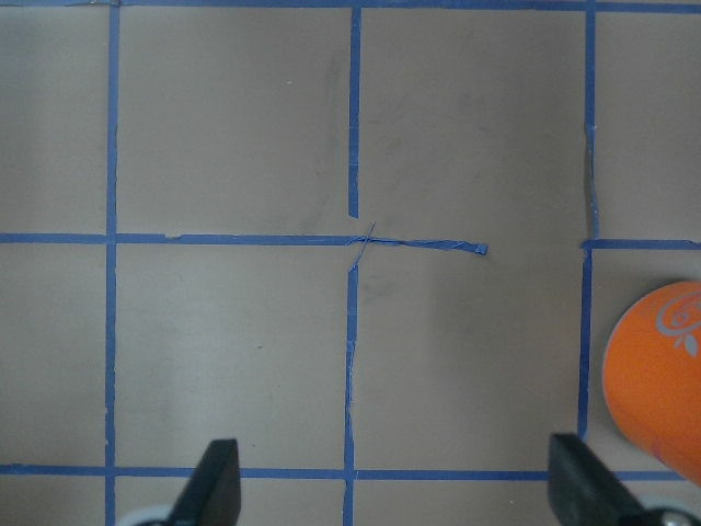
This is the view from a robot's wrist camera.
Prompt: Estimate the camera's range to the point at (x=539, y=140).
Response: approximately 512 mm

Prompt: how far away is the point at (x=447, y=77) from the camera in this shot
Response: approximately 509 mm

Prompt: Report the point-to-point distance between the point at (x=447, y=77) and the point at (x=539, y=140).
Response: approximately 112 mm

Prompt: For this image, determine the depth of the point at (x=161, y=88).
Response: approximately 509 mm

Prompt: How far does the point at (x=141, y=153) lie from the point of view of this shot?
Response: approximately 511 mm

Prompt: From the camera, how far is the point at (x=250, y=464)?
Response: approximately 519 mm

